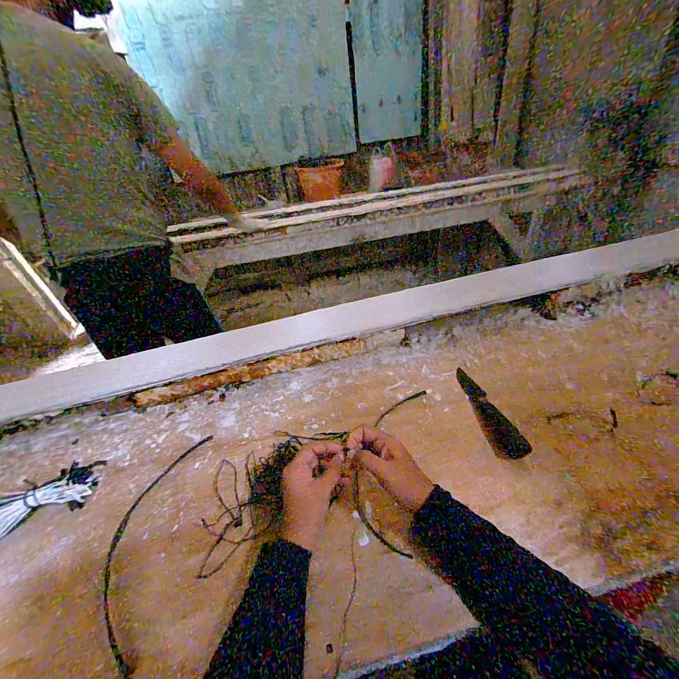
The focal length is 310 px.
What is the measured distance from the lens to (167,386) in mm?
600

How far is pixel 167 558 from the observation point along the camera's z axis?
1.304 ft

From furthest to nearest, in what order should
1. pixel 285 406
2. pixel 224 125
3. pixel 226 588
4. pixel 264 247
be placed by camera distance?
pixel 224 125
pixel 264 247
pixel 285 406
pixel 226 588

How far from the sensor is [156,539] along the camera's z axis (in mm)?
417

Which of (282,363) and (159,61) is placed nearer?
(282,363)

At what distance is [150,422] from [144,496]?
152 mm

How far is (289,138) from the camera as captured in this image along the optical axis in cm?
207.1

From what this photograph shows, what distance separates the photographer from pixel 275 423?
0.549 meters

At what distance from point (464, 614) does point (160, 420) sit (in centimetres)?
55.6

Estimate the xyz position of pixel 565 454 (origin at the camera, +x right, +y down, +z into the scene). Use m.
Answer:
(0.301, 0.153, 0.410)

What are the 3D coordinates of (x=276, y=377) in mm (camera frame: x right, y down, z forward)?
(-129, 78, 634)

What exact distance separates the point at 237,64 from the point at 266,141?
1.270 ft

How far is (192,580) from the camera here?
37.5 cm

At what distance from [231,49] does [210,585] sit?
7.815 feet

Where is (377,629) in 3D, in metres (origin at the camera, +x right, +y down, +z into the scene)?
(0.041, 0.314, 0.331)

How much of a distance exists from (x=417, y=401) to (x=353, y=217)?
1.119 meters

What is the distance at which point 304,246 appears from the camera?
1454 millimetres

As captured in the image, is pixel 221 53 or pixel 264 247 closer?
pixel 264 247

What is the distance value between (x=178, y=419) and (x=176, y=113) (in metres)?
2.035

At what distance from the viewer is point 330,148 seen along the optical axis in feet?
6.895

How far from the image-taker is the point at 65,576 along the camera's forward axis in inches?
15.41

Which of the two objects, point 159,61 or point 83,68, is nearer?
point 83,68

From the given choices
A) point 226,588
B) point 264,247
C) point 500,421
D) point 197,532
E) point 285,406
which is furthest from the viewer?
point 264,247
